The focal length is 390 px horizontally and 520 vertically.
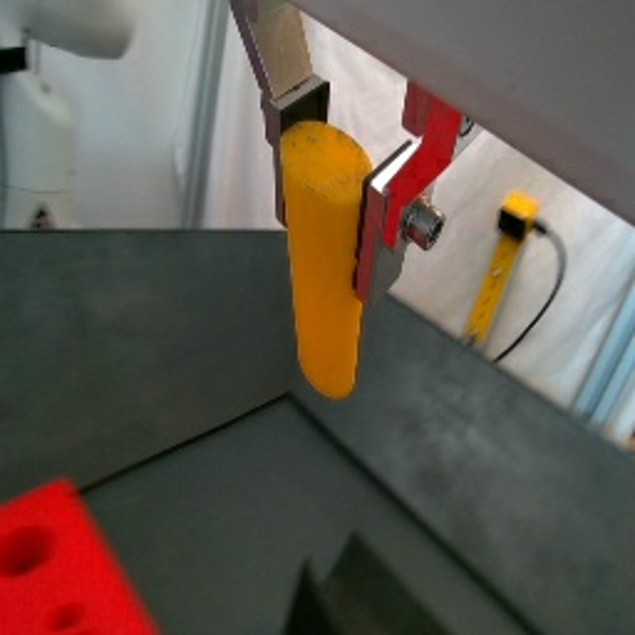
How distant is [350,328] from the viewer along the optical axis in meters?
0.156

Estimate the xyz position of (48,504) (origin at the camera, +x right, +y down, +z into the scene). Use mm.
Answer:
(-216, 114, 317)

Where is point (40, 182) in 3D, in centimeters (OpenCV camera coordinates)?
(-37.0, -14.2, 52.8)

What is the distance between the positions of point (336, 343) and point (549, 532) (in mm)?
450

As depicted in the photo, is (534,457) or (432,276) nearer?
(534,457)

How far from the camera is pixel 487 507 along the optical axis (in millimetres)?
487

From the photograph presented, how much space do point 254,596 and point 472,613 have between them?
9.73 inches

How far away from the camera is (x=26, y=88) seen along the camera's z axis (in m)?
0.490

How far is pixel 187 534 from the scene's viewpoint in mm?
396

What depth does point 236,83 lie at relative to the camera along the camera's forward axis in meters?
0.935

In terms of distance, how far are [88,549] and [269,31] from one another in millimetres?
316

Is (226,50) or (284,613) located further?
(226,50)

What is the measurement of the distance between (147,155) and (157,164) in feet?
0.105

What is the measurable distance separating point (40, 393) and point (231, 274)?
0.271m

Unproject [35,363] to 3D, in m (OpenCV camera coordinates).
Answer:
(-0.269, 0.032, 0.377)

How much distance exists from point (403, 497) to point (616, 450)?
0.874 ft

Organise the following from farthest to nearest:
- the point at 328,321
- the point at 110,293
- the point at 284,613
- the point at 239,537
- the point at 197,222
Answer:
the point at 197,222
the point at 110,293
the point at 239,537
the point at 284,613
the point at 328,321

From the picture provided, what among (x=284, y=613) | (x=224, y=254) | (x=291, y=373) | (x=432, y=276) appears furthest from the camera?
(x=432, y=276)

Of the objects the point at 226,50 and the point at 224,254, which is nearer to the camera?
the point at 224,254

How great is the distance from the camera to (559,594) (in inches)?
17.20

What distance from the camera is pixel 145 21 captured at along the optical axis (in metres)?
0.893

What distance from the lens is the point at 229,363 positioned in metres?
0.548

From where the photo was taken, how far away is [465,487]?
50.3 cm
